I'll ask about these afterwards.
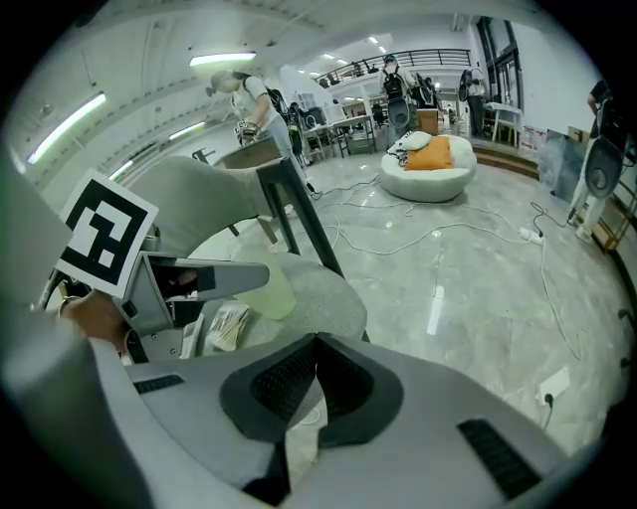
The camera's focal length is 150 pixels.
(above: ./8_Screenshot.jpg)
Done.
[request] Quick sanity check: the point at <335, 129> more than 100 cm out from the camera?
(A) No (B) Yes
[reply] B
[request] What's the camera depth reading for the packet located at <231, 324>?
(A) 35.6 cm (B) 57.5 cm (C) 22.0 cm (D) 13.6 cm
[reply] C
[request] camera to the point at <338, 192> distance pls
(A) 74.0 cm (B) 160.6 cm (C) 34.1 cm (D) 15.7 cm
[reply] B
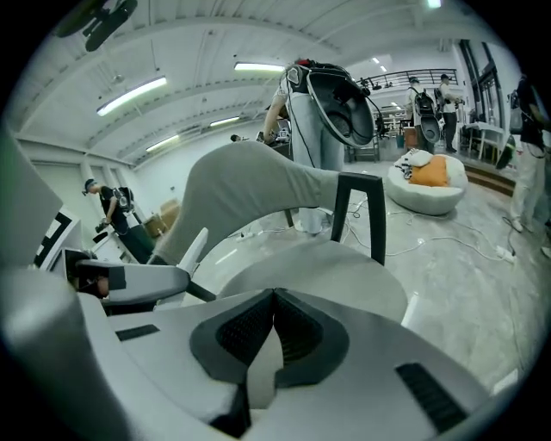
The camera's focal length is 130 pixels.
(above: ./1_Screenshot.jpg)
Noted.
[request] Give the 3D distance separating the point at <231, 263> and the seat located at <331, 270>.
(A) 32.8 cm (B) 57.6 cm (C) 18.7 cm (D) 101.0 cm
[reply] D
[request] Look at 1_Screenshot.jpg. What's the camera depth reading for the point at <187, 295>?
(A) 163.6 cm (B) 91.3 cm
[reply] B
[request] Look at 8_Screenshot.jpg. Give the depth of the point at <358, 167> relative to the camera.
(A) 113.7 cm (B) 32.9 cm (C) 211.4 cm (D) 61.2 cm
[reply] C
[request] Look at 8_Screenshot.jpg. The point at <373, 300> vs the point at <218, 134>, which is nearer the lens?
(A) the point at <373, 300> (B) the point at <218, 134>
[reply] A
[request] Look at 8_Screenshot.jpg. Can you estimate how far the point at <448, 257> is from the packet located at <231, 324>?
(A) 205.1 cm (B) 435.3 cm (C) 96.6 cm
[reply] C
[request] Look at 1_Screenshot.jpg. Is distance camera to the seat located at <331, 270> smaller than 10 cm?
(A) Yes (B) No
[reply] B
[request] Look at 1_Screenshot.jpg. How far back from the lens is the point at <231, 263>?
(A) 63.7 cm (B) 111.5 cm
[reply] B
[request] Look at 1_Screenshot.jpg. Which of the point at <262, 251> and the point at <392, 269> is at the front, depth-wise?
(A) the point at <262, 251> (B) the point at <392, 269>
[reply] B
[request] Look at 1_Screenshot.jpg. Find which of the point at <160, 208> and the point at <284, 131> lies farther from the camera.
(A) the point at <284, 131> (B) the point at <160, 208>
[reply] B
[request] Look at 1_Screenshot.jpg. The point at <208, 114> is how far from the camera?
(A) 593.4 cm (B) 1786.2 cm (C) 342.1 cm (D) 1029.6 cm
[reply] C
